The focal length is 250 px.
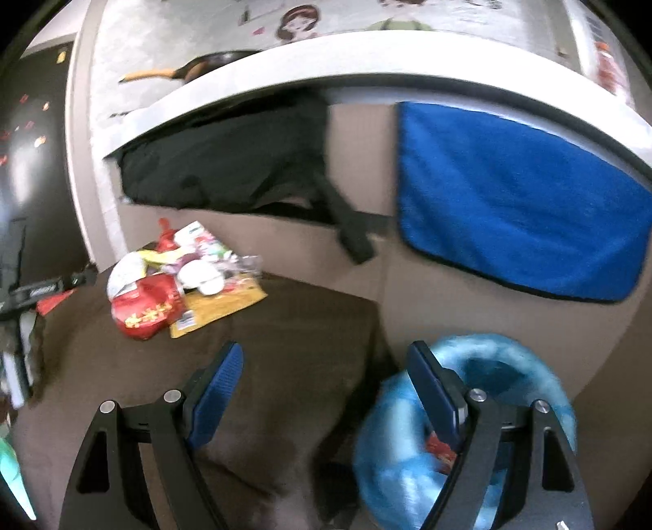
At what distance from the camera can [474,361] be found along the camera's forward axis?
0.836 feet

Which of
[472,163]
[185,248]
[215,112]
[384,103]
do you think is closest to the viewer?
[472,163]

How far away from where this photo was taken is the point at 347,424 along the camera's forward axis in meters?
0.213

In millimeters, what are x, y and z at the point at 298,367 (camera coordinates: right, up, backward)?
(-27, -94, -248)

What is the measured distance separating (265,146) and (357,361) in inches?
11.29

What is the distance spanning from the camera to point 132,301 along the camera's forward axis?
0.841 feet

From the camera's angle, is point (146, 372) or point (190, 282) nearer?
point (146, 372)

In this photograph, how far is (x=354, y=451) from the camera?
7.98 inches

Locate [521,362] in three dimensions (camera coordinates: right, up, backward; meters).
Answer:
(0.244, -0.106, -0.227)

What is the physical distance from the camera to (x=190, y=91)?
0.274 metres

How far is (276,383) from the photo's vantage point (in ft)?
0.752

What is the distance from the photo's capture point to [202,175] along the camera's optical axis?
35.2 cm

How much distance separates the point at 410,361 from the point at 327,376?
0.499ft

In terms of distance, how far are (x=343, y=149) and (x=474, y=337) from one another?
273 mm

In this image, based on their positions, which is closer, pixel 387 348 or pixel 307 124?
pixel 307 124

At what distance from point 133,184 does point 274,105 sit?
499mm

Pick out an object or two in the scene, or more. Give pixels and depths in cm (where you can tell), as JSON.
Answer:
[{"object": "red scrap", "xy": [442, 447]}, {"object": "flat yellow packet", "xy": [220, 306], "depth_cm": 32.9}, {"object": "red bag", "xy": [145, 312], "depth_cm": 26.0}]

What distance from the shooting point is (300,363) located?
253 mm
